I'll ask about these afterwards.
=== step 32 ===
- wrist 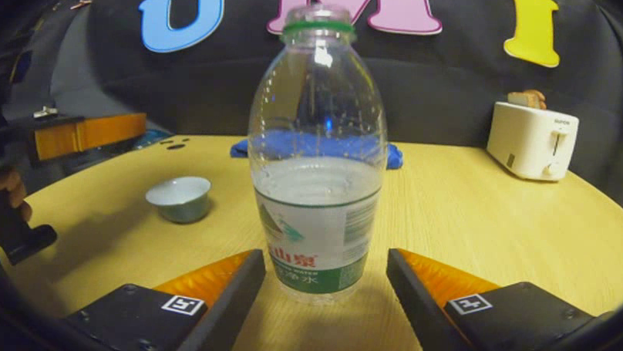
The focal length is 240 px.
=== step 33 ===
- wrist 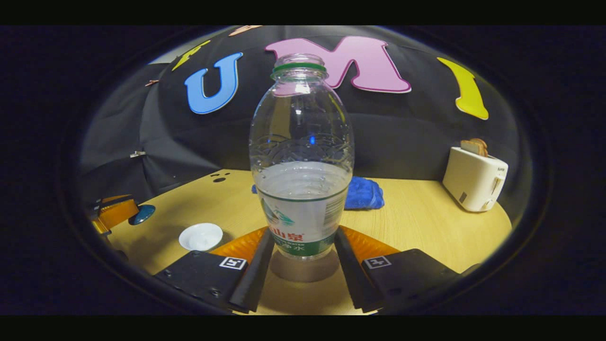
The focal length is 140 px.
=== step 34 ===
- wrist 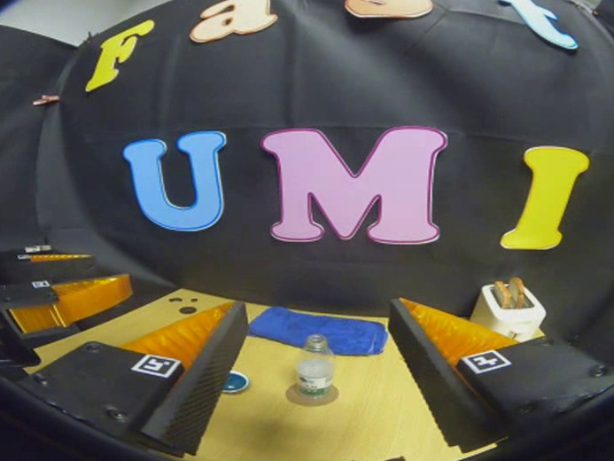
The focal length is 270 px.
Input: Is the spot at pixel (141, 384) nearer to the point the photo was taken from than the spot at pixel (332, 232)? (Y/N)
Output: Y
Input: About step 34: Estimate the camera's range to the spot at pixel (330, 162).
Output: The camera sees the spot at pixel (330, 162) at a depth of 23.1 inches.
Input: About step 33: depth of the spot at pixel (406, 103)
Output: The camera is separated from the spot at pixel (406, 103) by 11.0 inches.
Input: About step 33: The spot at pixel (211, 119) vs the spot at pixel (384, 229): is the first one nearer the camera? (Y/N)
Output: N
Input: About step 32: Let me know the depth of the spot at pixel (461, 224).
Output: The spot at pixel (461, 224) appears at a camera distance of 9.6 inches.
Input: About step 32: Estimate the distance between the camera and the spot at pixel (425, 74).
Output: From the lens, the spot at pixel (425, 74) is about 16.9 inches away.
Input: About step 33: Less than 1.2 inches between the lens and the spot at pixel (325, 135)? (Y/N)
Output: N
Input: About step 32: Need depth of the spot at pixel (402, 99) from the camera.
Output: Along the camera's viewing axis, the spot at pixel (402, 99) is 19.0 inches out.
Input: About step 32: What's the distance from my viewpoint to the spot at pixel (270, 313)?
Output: Along the camera's viewing axis, the spot at pixel (270, 313) is 5.6 inches out.
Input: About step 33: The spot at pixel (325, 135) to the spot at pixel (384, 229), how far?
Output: Taking depth into account, the spot at pixel (325, 135) and the spot at pixel (384, 229) are 9.1 inches apart.
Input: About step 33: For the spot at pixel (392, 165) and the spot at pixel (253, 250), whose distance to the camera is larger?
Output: Looking at the spot at pixel (392, 165) and the spot at pixel (253, 250), the one further back is the spot at pixel (392, 165).
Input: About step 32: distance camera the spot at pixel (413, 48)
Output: The spot at pixel (413, 48) lies at roughly 15.7 inches from the camera.
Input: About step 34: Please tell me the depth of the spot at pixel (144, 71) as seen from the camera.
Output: The spot at pixel (144, 71) lies at roughly 20.7 inches from the camera.
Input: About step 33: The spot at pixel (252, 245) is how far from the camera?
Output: The camera sees the spot at pixel (252, 245) at a depth of 4.0 inches.
